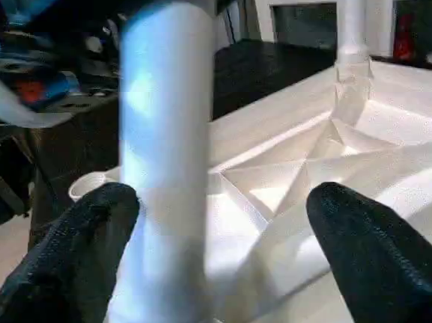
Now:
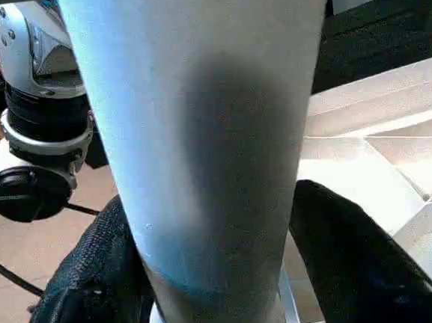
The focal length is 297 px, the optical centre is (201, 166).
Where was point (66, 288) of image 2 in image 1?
on the gripper
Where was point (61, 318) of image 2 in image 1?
on the gripper
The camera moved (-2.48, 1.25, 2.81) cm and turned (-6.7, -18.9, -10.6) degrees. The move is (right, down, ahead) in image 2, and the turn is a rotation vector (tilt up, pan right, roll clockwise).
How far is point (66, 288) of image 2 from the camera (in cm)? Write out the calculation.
Same point in image 1: it moves with the camera, so can't triangulate
Depth by eye ~ 5.9 cm
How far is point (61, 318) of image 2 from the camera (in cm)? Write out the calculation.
Same point in image 1: it moves with the camera, so can't triangulate
Depth by eye ~ 5.5 cm
